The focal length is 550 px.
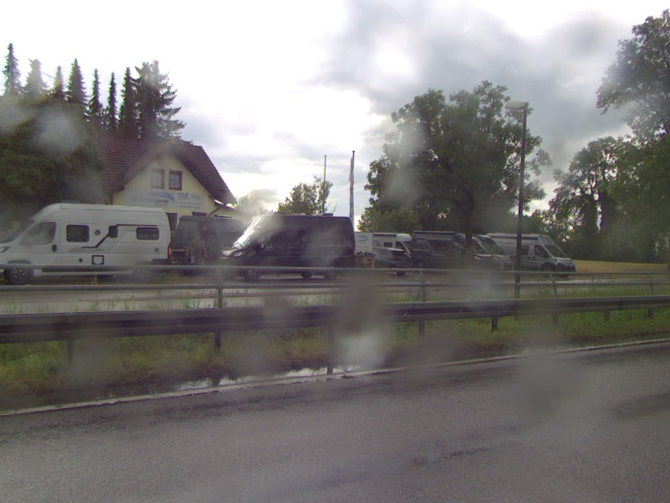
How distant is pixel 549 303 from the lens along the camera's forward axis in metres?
11.8

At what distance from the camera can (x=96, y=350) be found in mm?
7189

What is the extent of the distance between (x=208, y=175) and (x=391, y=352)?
2711 centimetres

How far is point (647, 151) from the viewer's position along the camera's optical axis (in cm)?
4991

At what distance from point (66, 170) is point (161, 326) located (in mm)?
16414

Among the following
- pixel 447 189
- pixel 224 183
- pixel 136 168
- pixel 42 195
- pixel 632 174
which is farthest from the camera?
pixel 632 174

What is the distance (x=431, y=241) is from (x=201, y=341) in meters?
28.9

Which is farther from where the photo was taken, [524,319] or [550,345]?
[524,319]

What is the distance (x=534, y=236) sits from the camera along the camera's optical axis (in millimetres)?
38159

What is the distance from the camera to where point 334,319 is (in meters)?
8.53

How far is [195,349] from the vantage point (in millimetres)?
7360

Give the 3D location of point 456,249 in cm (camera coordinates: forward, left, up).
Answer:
(3442, -727, 12)

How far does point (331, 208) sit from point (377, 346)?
59267 millimetres

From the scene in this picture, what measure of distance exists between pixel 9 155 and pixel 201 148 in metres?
20.9

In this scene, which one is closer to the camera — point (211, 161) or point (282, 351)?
point (282, 351)

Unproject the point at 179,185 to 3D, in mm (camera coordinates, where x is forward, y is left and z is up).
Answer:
(33287, 9635, 3879)

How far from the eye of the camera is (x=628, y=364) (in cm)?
846

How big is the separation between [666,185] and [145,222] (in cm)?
4528

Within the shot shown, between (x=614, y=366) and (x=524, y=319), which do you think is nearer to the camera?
(x=614, y=366)

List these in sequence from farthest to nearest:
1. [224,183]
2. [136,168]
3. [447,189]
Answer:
[224,183] → [136,168] → [447,189]

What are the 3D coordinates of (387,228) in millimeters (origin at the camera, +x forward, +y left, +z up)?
(44974, -4117, 1773)

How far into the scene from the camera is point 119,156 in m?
33.3

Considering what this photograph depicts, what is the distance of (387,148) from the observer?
31.2 metres
